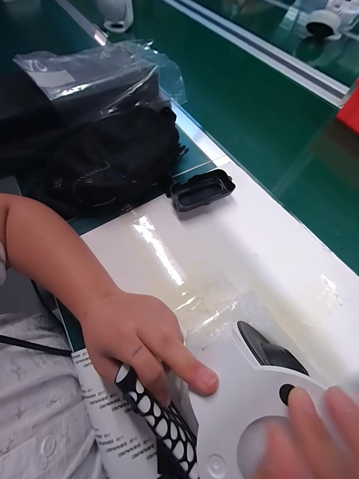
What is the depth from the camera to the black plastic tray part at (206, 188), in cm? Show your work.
Opposite edges: (171, 200), (231, 180)
True span across the view: about 11.3 cm
Span in the image = sqrt((231 - 171)^2 + (200 - 180)^2) = 63 px
Focal length: about 190 px
Depth = focal length * true span / span in the image = 190 * 11.3 / 63 = 34.1 cm
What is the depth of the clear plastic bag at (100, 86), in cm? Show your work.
Opposite edges: (14, 57), (186, 102)
True span across the view: about 34.4 cm
Span in the image = sqrt((186 - 14)^2 + (102 - 57)^2) = 178 px
Depth = focal length * true span / span in the image = 190 * 34.4 / 178 = 36.7 cm
